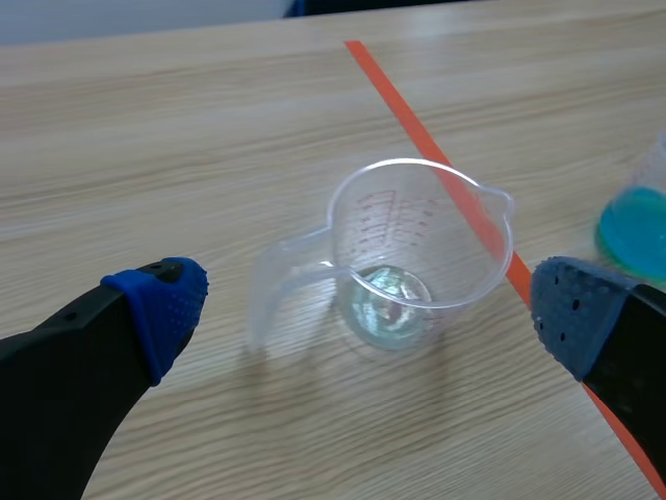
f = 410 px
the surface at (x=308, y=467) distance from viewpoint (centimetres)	22.1
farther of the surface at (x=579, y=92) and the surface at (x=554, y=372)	surface at (x=579, y=92)
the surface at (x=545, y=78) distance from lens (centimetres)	45.7
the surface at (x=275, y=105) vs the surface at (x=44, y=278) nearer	surface at (x=44, y=278)
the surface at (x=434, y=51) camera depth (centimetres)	46.8
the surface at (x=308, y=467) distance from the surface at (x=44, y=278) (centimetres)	21.1
